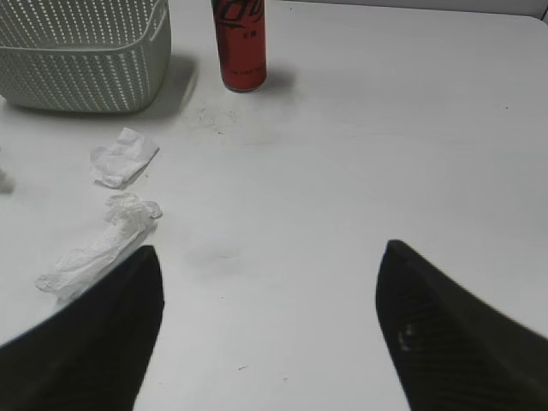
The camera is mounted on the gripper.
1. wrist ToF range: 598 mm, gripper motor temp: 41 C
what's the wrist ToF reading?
The wrist ToF reads 598 mm.
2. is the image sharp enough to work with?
Yes, it's reasonably sharp, though the colours look muted.
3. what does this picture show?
A gripper's view of a pale tabletop with crumpled white pieces, a basket and a red cylinder on it.
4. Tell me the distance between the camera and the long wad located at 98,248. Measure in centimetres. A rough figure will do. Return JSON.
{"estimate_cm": 35}
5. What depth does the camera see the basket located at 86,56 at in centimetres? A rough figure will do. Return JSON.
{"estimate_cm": 40}
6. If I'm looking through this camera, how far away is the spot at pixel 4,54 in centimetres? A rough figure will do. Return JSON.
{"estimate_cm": 41}
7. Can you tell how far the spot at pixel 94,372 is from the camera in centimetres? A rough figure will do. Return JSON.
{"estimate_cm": 8}
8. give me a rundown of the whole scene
A pale table fills most of the view, with a grey woven-look basket at the top left and a red cylinder with dark markings next to it. Crumpled white tissue-like pieces lie on the left side of the table. Two dark gripper fingers come in from the bottom corners, with nothing between them.
